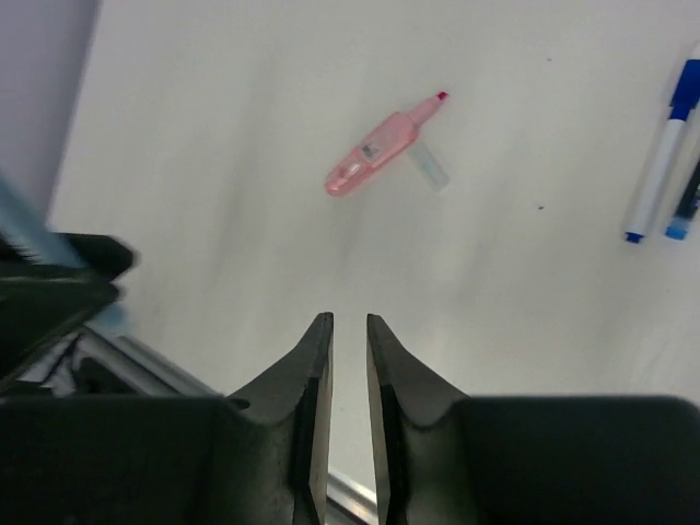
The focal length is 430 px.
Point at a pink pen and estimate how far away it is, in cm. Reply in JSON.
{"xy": [397, 131], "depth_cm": 31.9}
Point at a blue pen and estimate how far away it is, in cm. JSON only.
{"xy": [650, 197], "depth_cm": 24.4}
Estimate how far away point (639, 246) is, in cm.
24.6
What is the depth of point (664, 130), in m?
0.244
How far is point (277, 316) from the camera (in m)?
0.377
